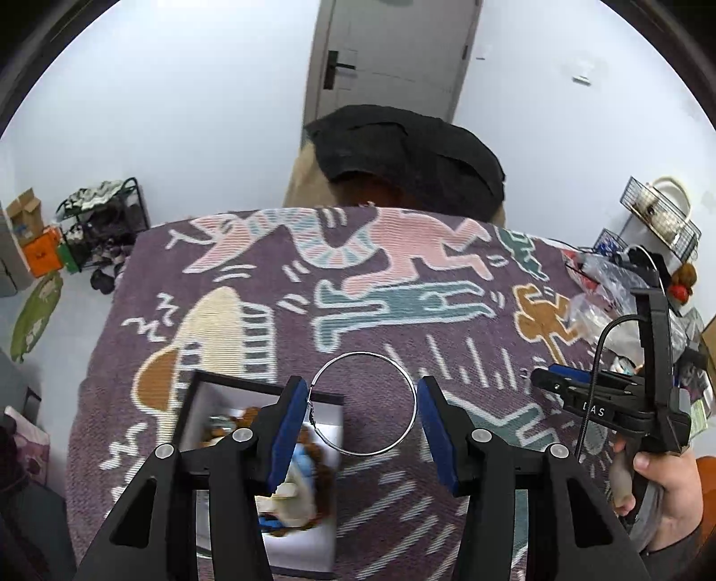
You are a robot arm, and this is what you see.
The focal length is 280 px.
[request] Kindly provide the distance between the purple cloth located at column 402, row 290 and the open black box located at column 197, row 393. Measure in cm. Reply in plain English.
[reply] The Euclidean distance from the purple cloth located at column 402, row 290 to the open black box located at column 197, row 393 measures 24.6 cm.
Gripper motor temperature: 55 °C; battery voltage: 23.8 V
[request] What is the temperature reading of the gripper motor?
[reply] 55 °C
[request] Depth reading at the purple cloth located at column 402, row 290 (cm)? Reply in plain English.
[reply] Seen from the camera, the purple cloth located at column 402, row 290 lies at a depth of 32.5 cm.
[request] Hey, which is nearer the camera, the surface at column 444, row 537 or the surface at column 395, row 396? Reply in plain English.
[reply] The surface at column 444, row 537 and the surface at column 395, row 396 differ in depth, and the closer of them is the surface at column 444, row 537.
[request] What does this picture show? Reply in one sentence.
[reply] Two black and blue gripper jaws hold a thin metal ring above a table covered with a patterned purple cloth, with an open box on it and a hand holding another device at the right.
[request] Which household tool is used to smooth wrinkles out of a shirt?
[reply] An iron
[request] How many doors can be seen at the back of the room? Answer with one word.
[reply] One
